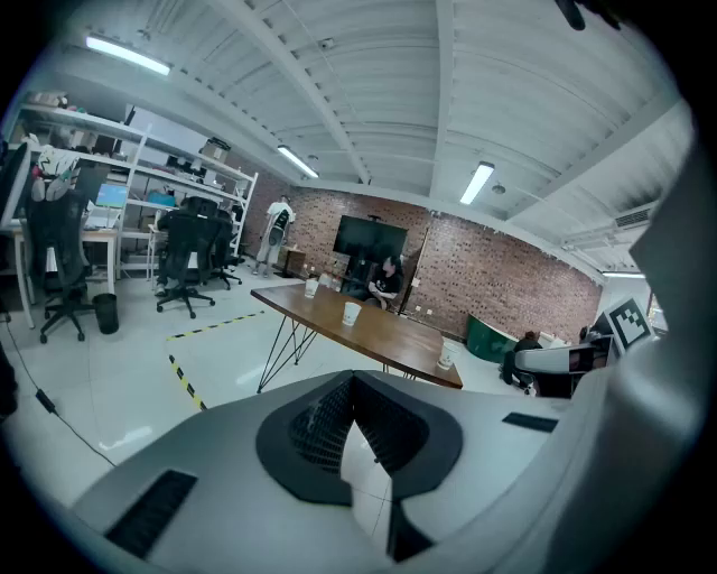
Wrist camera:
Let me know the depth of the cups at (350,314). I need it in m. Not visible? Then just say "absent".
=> 0.74m
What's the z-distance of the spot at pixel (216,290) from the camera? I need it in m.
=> 2.05m
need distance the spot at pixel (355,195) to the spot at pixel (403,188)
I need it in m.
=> 1.13m
